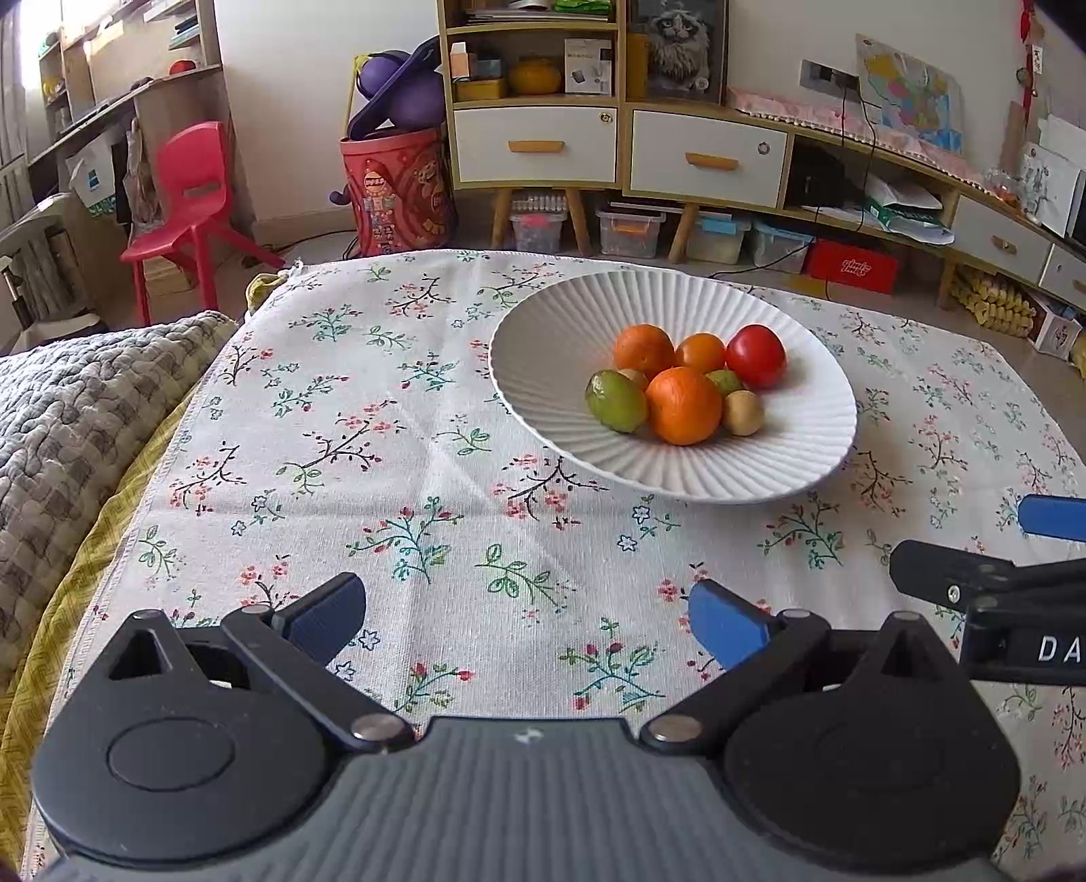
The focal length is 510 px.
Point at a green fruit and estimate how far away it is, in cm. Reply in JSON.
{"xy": [616, 402], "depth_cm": 25.0}
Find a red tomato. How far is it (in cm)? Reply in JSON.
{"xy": [755, 353], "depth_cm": 27.1}
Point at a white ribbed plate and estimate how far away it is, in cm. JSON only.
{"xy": [556, 338], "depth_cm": 30.8}
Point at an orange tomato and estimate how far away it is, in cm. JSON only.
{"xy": [703, 353], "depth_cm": 28.6}
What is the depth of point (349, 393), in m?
0.31
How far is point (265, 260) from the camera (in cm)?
118.1
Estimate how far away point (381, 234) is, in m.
1.15
